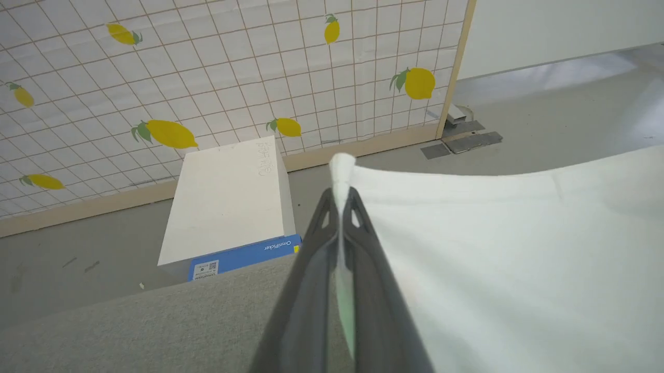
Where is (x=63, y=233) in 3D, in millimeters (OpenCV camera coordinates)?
(-762, 162, 692)

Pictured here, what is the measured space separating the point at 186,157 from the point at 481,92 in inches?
39.10

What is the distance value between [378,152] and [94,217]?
0.855 meters

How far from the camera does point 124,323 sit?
0.176 meters

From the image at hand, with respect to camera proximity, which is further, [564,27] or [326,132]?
[564,27]

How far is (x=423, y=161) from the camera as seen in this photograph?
0.731 meters

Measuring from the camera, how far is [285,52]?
50.7 cm

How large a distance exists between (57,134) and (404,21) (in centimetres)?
76.6

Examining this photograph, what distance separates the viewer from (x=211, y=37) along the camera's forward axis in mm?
459

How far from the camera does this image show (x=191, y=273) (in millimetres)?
433

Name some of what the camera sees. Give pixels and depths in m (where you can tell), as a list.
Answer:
- garment (508, 249)
- white box (228, 197): 0.529 m
- lemon-print tiled panel (208, 68): 0.496 m

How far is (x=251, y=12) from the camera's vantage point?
44.6 cm

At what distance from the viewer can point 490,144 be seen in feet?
2.449

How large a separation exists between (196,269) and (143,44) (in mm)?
410

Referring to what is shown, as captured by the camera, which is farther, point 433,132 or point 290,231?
point 433,132

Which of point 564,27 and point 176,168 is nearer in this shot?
point 176,168

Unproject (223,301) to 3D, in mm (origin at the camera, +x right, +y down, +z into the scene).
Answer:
(-76, 89, 181)

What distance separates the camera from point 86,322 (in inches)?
7.13
